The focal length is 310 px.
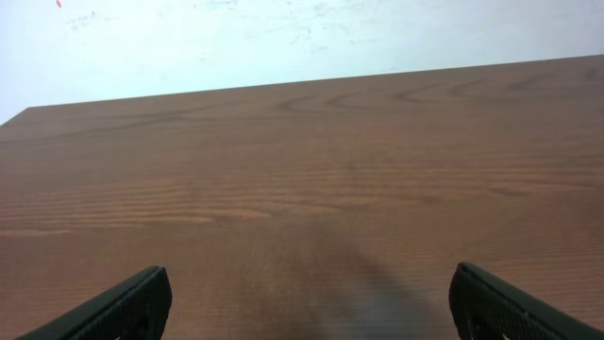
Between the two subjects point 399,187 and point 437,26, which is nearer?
point 399,187

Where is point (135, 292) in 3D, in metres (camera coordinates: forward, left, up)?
(0.079, 0.044, -0.032)

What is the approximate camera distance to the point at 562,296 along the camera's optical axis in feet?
0.764

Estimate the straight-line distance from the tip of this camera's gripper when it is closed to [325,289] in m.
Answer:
0.173

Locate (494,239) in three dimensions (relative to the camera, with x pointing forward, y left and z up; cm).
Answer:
(27.8, -17.3, -6.3)

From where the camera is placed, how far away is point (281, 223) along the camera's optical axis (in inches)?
12.44

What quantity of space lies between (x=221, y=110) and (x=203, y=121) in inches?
1.67

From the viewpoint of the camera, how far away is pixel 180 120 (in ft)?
1.692

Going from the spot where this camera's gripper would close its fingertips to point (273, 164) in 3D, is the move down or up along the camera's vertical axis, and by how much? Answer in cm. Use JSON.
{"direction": "up", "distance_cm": 4.1}

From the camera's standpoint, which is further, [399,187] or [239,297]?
[399,187]

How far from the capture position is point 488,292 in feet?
0.232

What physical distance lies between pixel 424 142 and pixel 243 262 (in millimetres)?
279

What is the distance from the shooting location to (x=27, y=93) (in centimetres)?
61.4

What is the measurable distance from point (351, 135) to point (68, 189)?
382 mm

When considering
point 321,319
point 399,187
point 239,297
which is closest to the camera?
point 321,319

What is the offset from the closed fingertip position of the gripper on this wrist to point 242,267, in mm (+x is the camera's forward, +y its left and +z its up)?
(183, 56, -55)

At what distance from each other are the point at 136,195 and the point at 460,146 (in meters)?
0.411

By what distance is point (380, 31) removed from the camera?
57.7 centimetres

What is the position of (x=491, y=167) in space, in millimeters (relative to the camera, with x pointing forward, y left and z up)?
(357, -218, 3)

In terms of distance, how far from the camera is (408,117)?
0.462m

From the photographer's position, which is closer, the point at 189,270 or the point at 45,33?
the point at 189,270

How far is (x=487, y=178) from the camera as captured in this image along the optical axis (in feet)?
1.128

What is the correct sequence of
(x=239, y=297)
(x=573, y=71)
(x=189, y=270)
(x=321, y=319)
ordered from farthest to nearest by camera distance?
(x=573, y=71)
(x=189, y=270)
(x=239, y=297)
(x=321, y=319)

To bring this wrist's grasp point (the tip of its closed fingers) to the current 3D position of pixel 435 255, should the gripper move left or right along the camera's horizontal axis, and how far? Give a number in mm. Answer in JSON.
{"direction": "right", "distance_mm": 117}

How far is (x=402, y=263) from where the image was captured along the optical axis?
0.267m

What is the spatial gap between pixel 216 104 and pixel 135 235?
0.987ft

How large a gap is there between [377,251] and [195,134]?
33.1 centimetres
